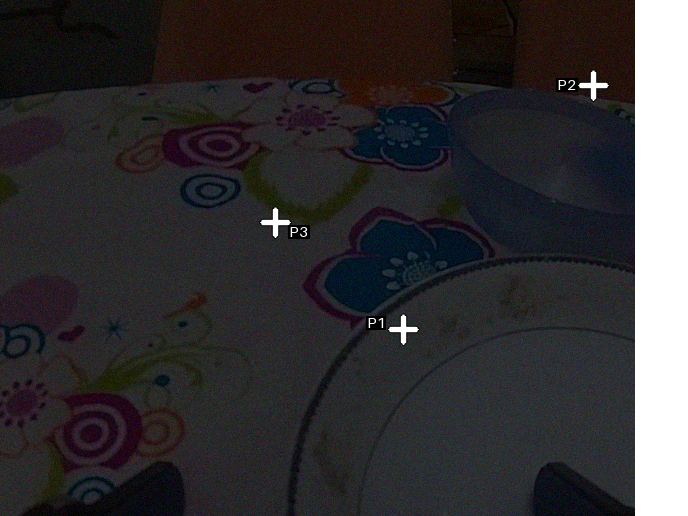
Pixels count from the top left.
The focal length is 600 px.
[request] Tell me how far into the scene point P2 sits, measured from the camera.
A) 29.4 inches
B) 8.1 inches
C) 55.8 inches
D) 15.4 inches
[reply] A
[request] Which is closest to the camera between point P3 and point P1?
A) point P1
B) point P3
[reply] A
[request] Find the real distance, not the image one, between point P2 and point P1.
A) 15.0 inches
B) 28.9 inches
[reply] B
